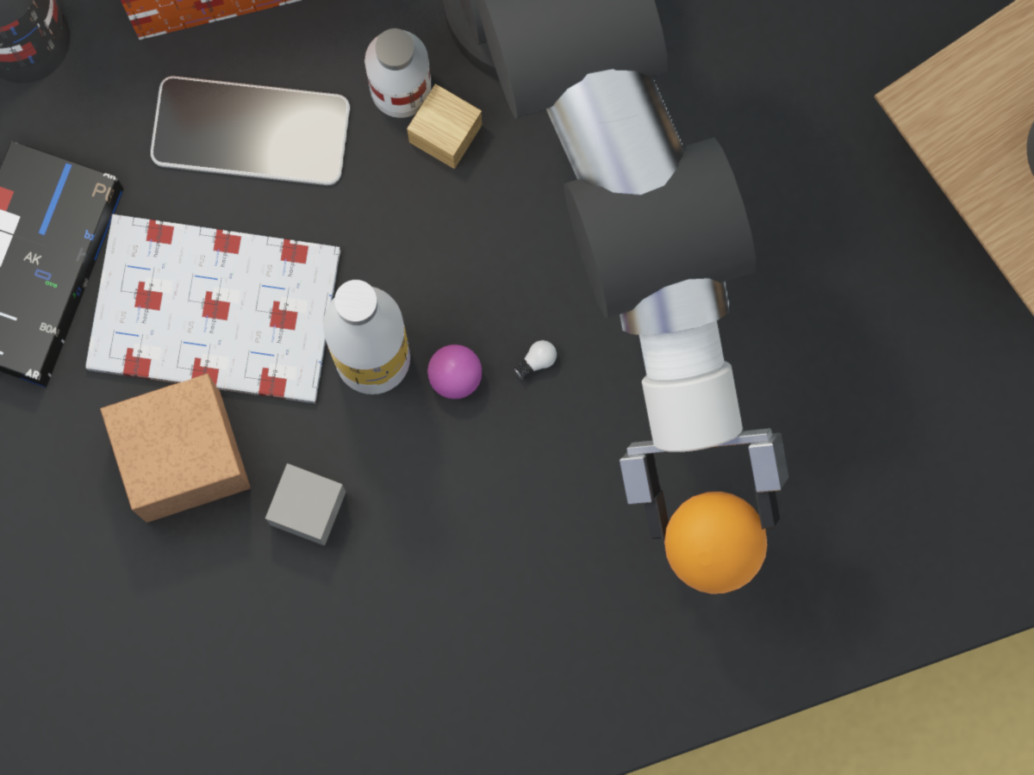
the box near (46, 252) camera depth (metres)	2.2
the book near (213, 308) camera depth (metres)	2.2
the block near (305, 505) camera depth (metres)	2.1
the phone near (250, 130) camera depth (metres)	2.2
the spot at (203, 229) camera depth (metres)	2.2
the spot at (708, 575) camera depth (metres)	2.1
